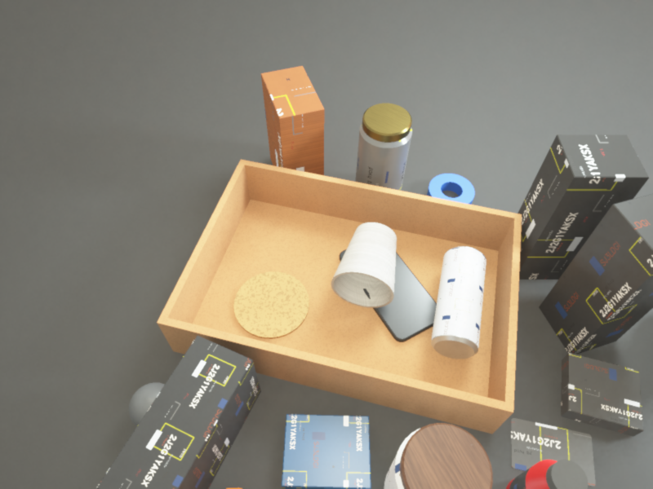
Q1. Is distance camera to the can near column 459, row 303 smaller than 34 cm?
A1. No

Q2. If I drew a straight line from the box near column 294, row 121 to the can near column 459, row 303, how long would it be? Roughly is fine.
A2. 30 cm

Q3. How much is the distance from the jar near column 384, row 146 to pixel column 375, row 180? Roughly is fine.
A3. 6 cm

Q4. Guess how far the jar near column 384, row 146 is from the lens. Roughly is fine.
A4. 64 cm

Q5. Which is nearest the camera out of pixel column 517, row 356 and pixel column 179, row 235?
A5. Pixel column 517, row 356

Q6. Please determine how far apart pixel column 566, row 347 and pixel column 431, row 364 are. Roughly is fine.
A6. 17 cm

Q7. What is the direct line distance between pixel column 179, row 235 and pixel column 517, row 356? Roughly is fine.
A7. 47 cm

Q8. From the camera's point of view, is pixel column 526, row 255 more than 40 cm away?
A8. Yes

